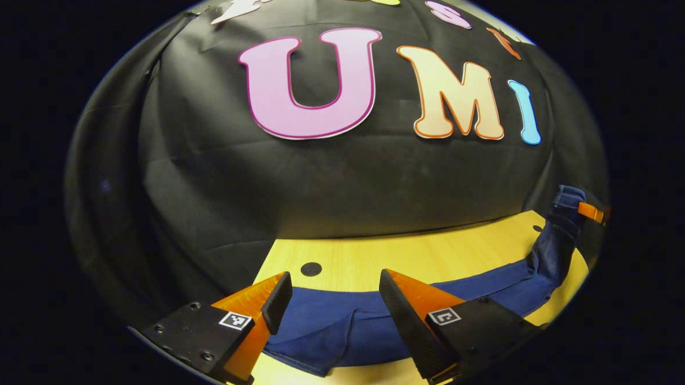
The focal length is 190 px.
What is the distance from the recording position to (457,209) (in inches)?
19.45

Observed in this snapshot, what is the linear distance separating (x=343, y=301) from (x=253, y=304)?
0.320m

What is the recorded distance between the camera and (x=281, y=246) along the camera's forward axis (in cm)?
52.6

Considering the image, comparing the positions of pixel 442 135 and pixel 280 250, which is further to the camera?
pixel 280 250

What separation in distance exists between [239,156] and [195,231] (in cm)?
37.5

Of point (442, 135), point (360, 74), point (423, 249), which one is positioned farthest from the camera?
point (423, 249)

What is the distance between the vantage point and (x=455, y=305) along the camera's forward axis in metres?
0.066

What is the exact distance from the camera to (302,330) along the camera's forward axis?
0.836ft

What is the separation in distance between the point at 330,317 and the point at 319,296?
6.6 centimetres

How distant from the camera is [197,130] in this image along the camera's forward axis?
0.336 metres

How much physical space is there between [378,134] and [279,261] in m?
0.456

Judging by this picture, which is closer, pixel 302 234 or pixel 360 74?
pixel 360 74

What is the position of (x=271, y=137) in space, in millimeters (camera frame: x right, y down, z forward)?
(-153, -137, 366)

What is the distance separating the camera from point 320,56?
289 millimetres

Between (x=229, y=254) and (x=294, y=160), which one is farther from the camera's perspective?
(x=229, y=254)

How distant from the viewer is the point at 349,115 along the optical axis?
349mm

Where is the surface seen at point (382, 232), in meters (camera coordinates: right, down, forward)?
(0.119, 0.132, 0.524)

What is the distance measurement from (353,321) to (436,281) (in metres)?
0.227

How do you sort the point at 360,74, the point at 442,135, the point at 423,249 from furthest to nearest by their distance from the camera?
the point at 423,249, the point at 442,135, the point at 360,74

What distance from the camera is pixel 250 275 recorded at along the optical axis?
589 millimetres

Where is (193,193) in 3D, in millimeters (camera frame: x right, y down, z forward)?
(-445, 1, 422)

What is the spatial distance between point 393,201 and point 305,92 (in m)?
0.356

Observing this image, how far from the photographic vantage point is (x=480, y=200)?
485 millimetres
